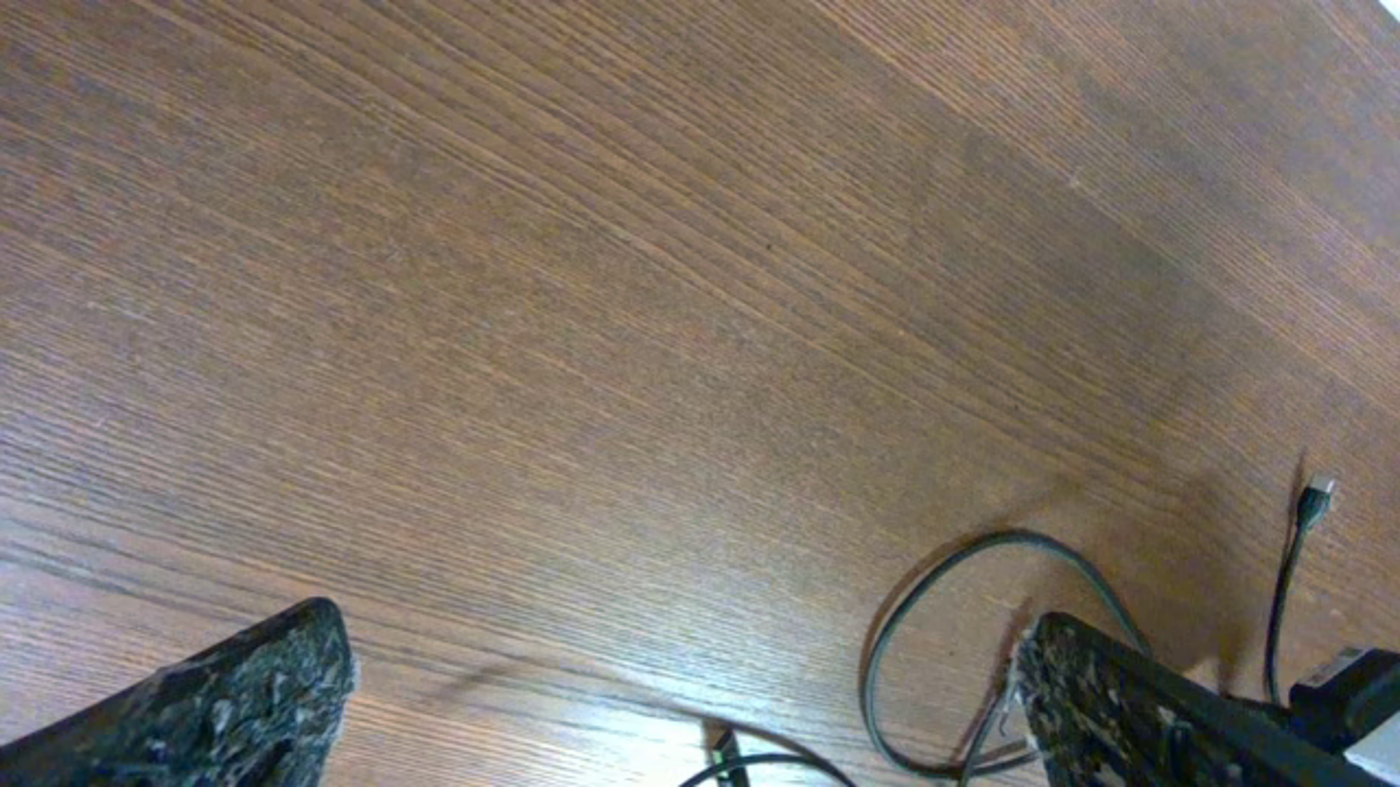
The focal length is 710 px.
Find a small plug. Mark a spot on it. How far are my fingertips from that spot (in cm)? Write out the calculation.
Where the fingertips would meet: at (694, 646), depth ≈ 9.5 cm
Small plug: at (1315, 501), depth ≈ 35.3 cm
Forward = object depth − fingertip depth = 35.3 − 9.5 = 25.8 cm
Right of the fingertips ≈ 30.9 cm
Down from the fingertips ≈ 2.0 cm
Straight-line distance = √(forward² + right² + down²) = √(25.8² + 30.9² + 2.0²) = 40.3 cm
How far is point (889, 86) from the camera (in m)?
0.26
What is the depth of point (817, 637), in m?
0.29
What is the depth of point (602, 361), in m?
0.24
